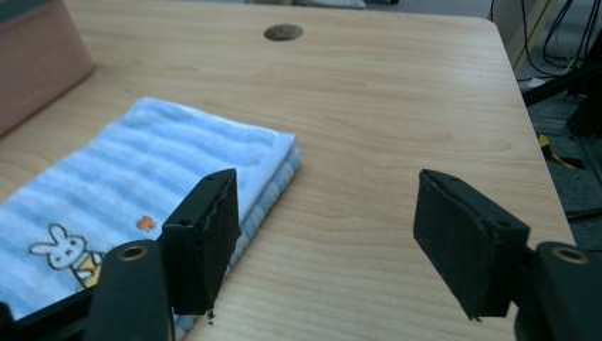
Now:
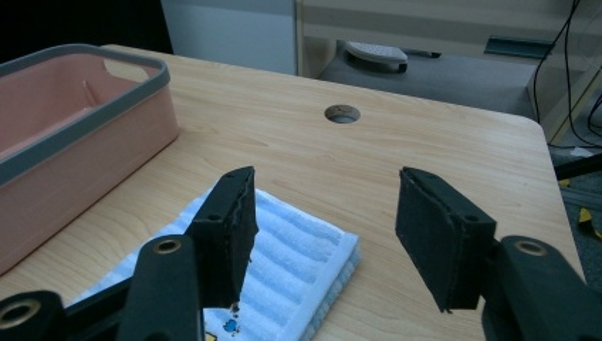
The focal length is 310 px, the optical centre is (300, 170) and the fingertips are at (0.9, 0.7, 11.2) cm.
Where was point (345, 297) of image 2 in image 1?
[285, 203]
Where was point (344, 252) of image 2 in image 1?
[279, 152]
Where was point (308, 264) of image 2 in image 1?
[239, 171]
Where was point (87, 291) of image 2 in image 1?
out of view
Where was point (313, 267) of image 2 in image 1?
[243, 173]
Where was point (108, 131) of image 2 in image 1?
out of view
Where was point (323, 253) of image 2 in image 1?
[255, 157]
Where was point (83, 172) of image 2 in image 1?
out of view
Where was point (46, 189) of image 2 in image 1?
out of view
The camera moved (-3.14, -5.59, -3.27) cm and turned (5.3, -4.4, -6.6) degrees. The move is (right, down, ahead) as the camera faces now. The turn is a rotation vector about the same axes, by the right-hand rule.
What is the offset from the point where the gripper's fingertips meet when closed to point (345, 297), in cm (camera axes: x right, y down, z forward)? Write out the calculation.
Match in image 1: (285, 203)
Lens distortion: small
With the camera's turn undone = (285, 203) rotated by (-5.3, 4.4, 6.6) degrees = (303, 232)
Shift in y = 232 - 297 = -65 px
Pixels from centre = 232 - 170 = 62 px
Depth = (focal length × move down - pixels from centre × move ahead) / shift = (310 × (-5.59) - 62 × (-3.27)) / (-65) = (-1732.9 - (-202.74)) / (-65) = -1530.16 / (-65) = 23.5 cm
Right of the camera = (x - centre x) × depth / focal length = (345 - 300) × 23.5 / 310 = 3.4 cm
Down from the camera = (y - centre y) × depth / focal length = (297 - 170) × 23.5 / 310 = 9.6 cm
Offset = (right, down, depth) - fingertips = (3.4, 9.6, 23.5) - (0.9, 0.7, 11.2) = (2.5, 8.9, 12.3) cm
If I closed now, would that point be between the fingertips? no
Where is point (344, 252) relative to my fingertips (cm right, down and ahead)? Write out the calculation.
Match in image 1: (279, 152)
Lens distortion: small
With the camera's turn undone = (279, 152) rotated by (-5.3, 4.4, 6.6) degrees = (303, 180)
Shift in y = 180 - 252 = -72 px
Pixels from centre = 180 - 170 = 10 px
Depth = (focal length × move down - pixels from centre × move ahead) / shift = (310 × (-5.59) - 10 × (-3.27)) / (-72) = (-1732.9 - (-32.7)) / (-72) = -1700.2 / (-72) = 23.6 cm
Right of the camera = (x - centre x) × depth / focal length = (344 - 300) × 23.6 / 310 = 3.3 cm
Down from the camera = (y - centre y) × depth / focal length = (252 - 170) × 23.6 / 310 = 6.2 cm
Offset = (right, down, depth) - fingertips = (3.3, 6.2, 23.6) - (0.9, 0.7, 11.2) = (2.4, 5.5, 12.4) cm
If I closed now, would that point be between the fingertips? no
